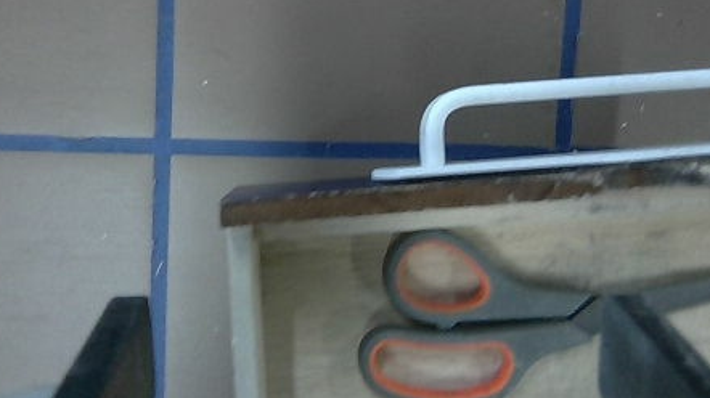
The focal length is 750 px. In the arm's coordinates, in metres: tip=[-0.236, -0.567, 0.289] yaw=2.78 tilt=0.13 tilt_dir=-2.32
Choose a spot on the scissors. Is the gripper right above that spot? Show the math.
Scissors: pixel (493, 321)
Where the gripper would land: (347, 198)
Offset right in the image ≈ 0.069 m
Offset up in the image ≈ -0.068 m
Image right, in the arm's axes = (cos(yaw), sin(yaw)) = (cos(2.78), sin(2.78)) = (-0.935, 0.354)
Image up, in the arm's axes = (-sin(yaw), cos(yaw)) = (-0.354, -0.935)
Move = offset right · image right + offset up · image up = 0.069 · (-0.935, 0.354) + (-0.068) · (-0.354, -0.935) = (-0.040, 0.088) m
Goal = tip + move = (-0.236, -0.567) + (-0.040, 0.088) = (-0.276, -0.479) m
Distance to move = √((-0.040)² + 0.088²) = 0.097 m
Lined up (within 0.02 m)? 0.097 ≥ 0.02, so no
